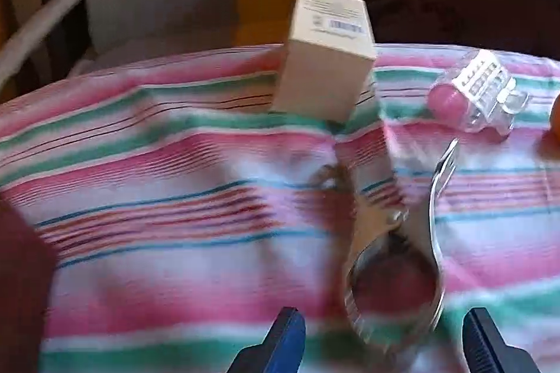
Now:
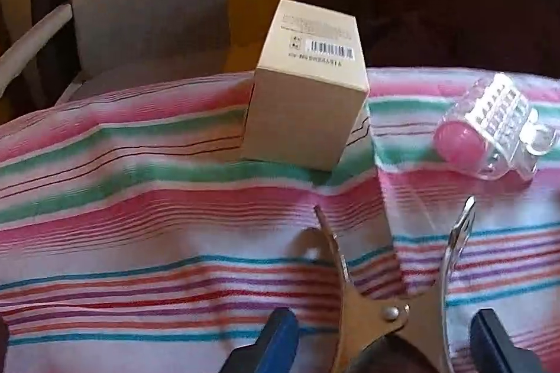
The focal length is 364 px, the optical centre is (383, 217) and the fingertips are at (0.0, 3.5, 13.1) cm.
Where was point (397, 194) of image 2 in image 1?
[397, 140]
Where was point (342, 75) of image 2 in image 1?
[355, 47]
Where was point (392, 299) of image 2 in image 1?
[393, 208]
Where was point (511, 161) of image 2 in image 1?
[489, 117]
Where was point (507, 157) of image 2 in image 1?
[485, 114]
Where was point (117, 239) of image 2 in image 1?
[167, 173]
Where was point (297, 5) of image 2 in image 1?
out of view
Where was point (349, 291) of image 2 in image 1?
[359, 205]
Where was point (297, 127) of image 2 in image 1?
[318, 88]
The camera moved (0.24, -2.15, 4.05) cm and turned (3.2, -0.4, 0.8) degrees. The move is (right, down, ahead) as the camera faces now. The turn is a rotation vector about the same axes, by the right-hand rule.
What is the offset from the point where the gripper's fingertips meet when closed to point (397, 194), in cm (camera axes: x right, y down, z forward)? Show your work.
Same point in image 1: (397, 140)
Lens distortion: small
With the camera's turn undone = (397, 140) rotated by (-3.2, 0.4, -0.8) degrees = (398, 161)
Disparity in y = 161 − 194 = -33 px
Pixels from centre = 161 − 217 = -56 px
Depth = (focal length × move down − pixels from centre × move ahead) ÷ disparity = (364 × (-2.15) − (-56) × 4.05) ÷ (-33) = (-782.6 − (-226.8)) ÷ (-33) = -555.8 ÷ (-33) = 16.8 cm
Right of the camera = (x − centre x) × depth ÷ focal length = (397 − 383) × 16.8 ÷ 364 = 0.6 cm
Down from the camera = (y − centre y) × depth ÷ focal length = (194 − 217) × 16.8 ÷ 364 = -1.1 cm
Offset = (right, down, depth) − fingertips = (0.6, -1.1, 16.8) − (0.0, 3.5, 13.1) = (0.6, -4.6, 3.7) cm
Would the fingertips close on that exact spot? no
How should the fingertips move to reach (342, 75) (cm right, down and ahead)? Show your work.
Same point in image 1: (355, 47)
Lens distortion: significant, but it mostly cancels in the depth
With the camera's turn undone = (355, 47) rotated by (-3.2, 0.4, -0.8) degrees = (356, 72)
Disparity in x = 356 − 342 = 14 px
Pixels from centre = 356 − 383 = -27 px
Depth = (focal length × move right − pixels from centre × move ahead) ÷ disparity = (364 × 0.24 − (-27) × 4.05) ÷ 14 = (87.36 − (-109.35)) ÷ 14 = 196.71 ÷ 14 = 14.1 cm
Right of the camera ≈ -1.7 cm
Down from the camera ≈ -5.8 cm
Offset = (right, down, depth) − fingertips = (-1.7, -5.8, 14.1) − (0.0, 3.5, 13.1) = (-1.7, -9.3, 1.0) cm
Would the fingertips close on that exact spot? no
